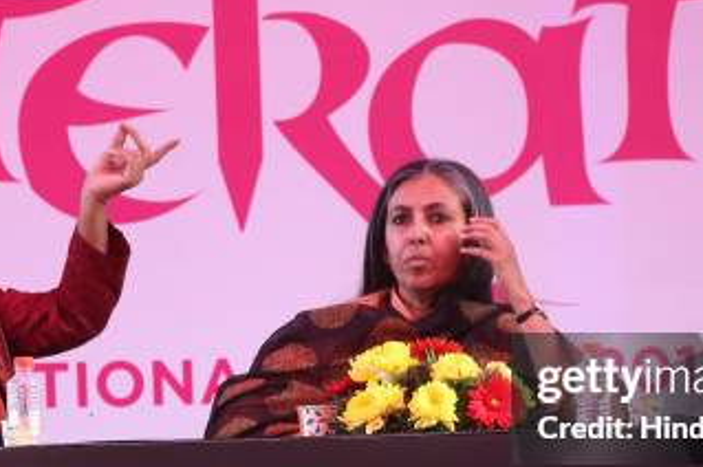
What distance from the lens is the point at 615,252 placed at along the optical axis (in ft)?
37.2

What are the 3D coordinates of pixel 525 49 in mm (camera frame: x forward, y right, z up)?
(11303, 458, 485)

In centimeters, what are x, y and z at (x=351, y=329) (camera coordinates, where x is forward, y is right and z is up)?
(952, 0, -21)

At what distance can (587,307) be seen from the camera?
11.3m

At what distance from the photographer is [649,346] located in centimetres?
1071

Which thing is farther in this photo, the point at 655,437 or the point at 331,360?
the point at 331,360

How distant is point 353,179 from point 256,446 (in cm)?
488

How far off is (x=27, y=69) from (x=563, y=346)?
7.99 feet

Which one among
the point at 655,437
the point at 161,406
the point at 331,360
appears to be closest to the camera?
the point at 655,437

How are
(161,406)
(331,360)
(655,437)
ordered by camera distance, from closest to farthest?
(655,437) < (331,360) < (161,406)

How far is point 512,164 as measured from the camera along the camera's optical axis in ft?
37.1

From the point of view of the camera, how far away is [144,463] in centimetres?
638

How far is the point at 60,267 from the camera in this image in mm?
11171

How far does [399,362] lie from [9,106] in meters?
3.70

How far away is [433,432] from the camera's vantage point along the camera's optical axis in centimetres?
672

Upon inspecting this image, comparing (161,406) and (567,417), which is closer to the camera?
(567,417)

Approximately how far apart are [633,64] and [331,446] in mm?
5061

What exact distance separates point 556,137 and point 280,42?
77cm

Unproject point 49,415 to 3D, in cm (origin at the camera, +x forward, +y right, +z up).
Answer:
(1112, -78, -47)

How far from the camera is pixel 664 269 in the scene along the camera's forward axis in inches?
447

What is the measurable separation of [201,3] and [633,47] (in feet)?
3.78

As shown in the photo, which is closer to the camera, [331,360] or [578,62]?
[331,360]

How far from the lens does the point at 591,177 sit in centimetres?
1135
